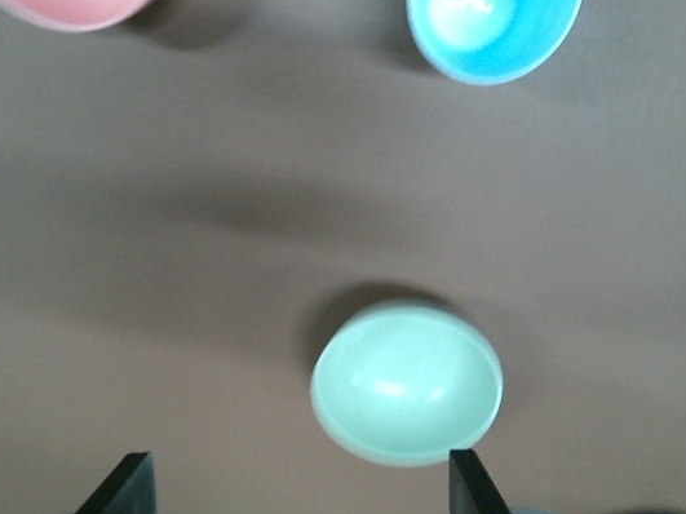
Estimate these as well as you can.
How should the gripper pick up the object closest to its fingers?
Pinch the rim gently.

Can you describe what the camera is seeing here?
A few smooth, shiny bowls in pastel and bright colours sit on a plain grey-brown surface. A mint one is in full view, while a blue one and a pink one are cut off by the top edge. Two dark gripper fingers reach in from the bottom, and the picture is a little blurry.

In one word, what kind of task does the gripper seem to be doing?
Grasping

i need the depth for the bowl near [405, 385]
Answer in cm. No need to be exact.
Estimated at 40 centimeters.

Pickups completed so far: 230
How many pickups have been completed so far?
So far, 230 pickups have been completed.

